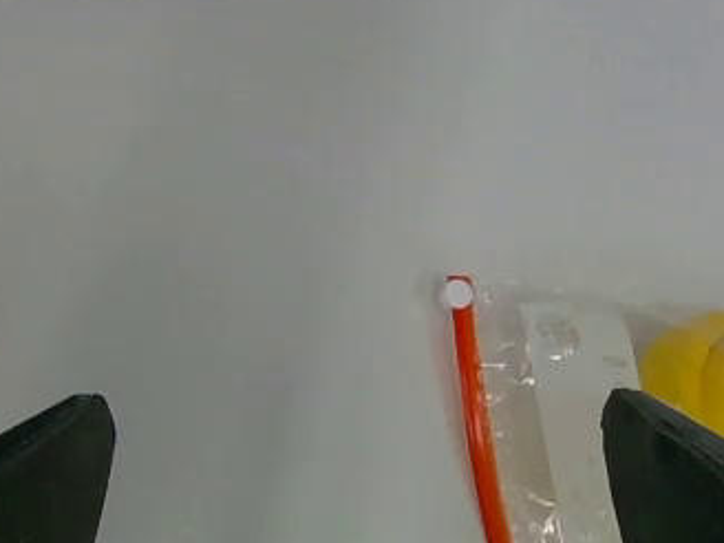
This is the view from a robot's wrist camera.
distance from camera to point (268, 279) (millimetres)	454
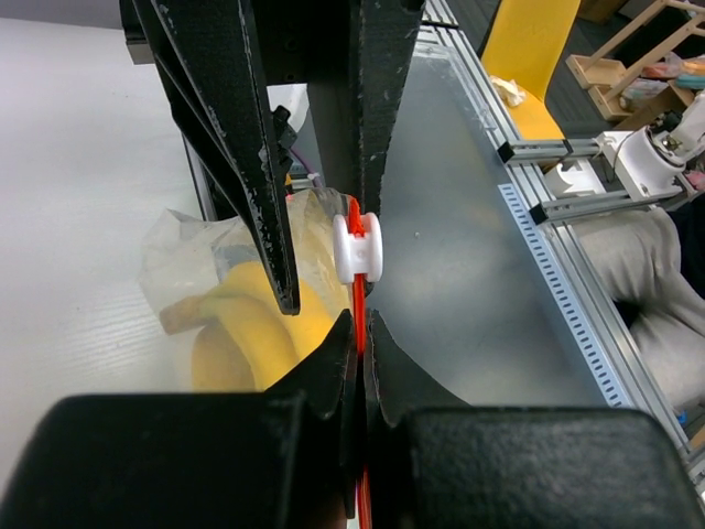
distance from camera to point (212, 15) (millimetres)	84
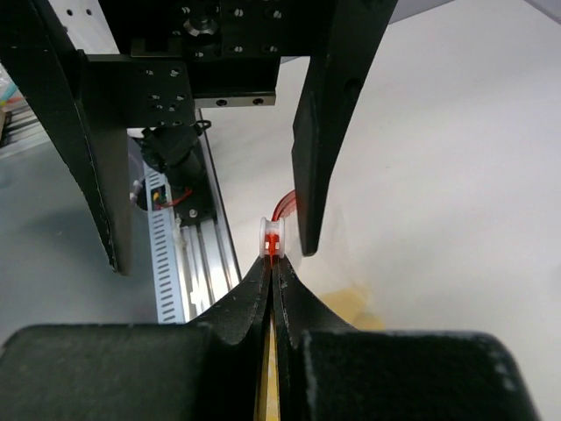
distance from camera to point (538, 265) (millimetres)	430
